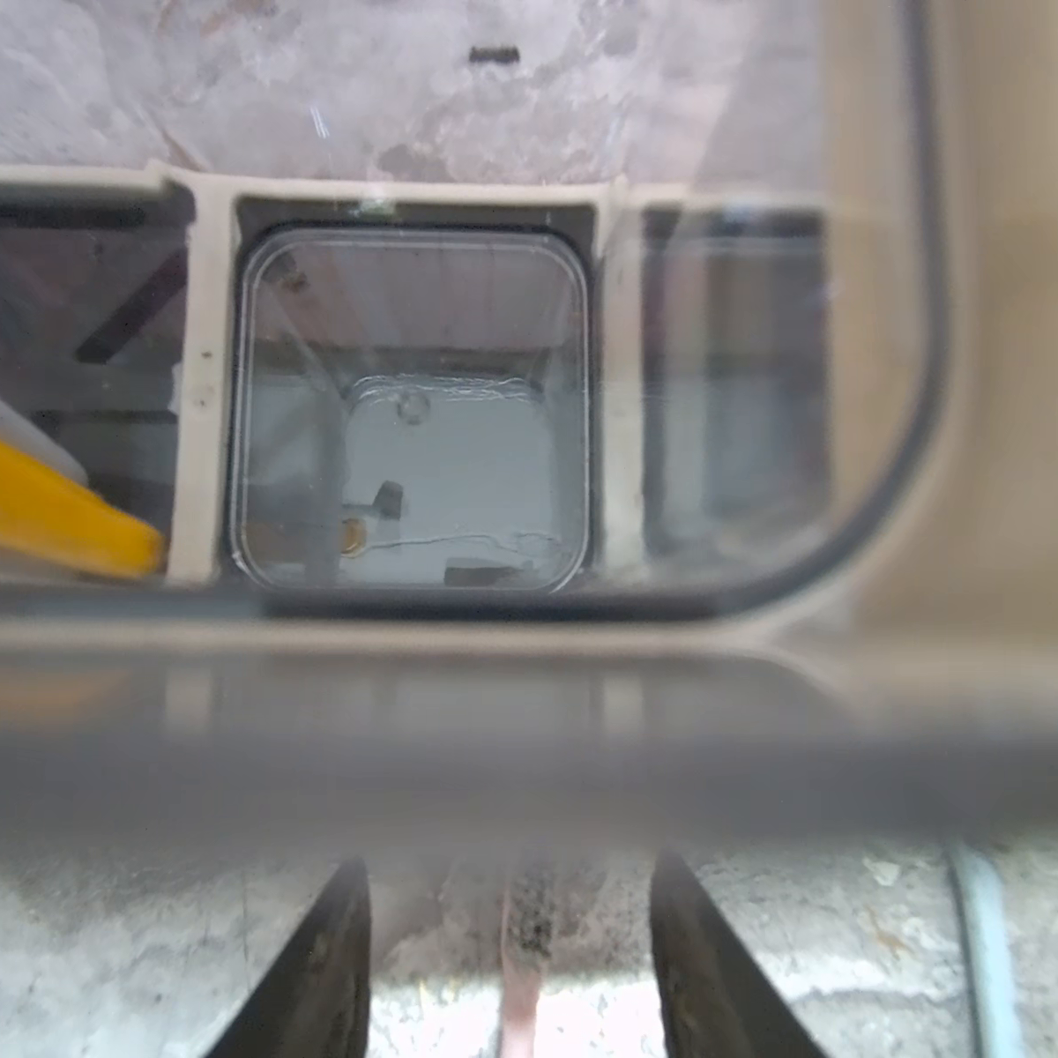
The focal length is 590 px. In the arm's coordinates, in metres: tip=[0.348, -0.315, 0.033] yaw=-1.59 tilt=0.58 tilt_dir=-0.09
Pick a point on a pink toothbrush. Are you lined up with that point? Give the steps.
Pink toothbrush: at (517, 994)
Going straight down, the gripper lands at: (505, 829)
Error right in the image: about 0.002 m
Error up in the image: about -0.028 m
Image right, in the arm's axes = (cos(yaw), sin(yaw)) = (cos(-1.59), sin(-1.59)) = (-0.019, -1.000)
Image up, in the arm's axes = (-sin(yaw), cos(yaw)) = (1.000, -0.019)
Move = error right * image right + error up * image up = 0.002 * (-0.019, -1.000) + (-0.028) * (1.000, -0.019) = (-0.028, -0.001) m
New position = tip + move = (0.348, -0.315) + (-0.028, -0.001) = (0.320, -0.316) m
Distance to move = sqrt((-0.028)^2 + (-0.001)^2) = 0.028 m
Lined up (within 0.02 m)? 0.028 >= 0.02, so no
